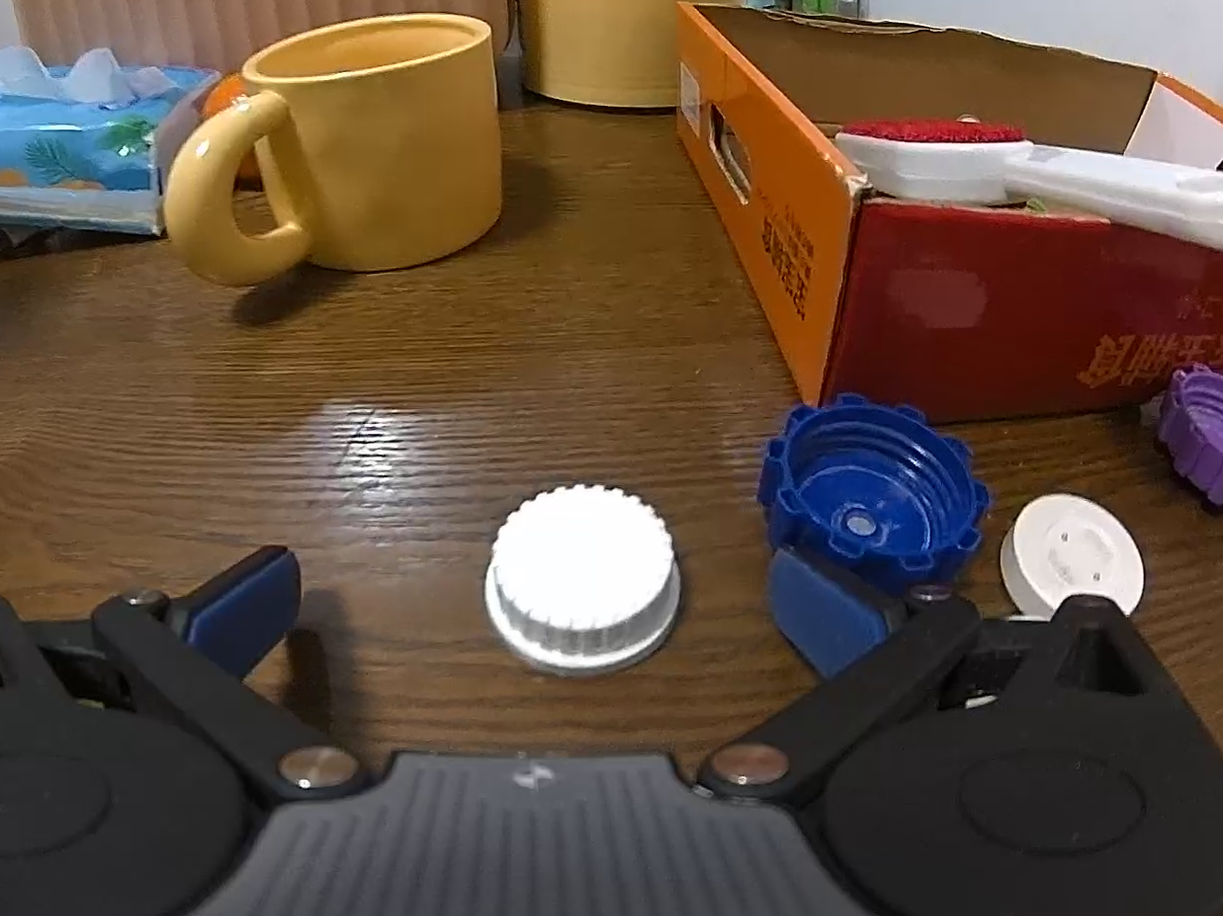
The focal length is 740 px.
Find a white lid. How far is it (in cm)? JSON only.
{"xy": [581, 578], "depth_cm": 14.3}
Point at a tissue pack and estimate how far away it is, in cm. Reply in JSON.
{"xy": [43, 155], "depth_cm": 27.1}
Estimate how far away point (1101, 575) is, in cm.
13.5
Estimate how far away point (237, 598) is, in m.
0.111
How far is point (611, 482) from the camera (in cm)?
18.5
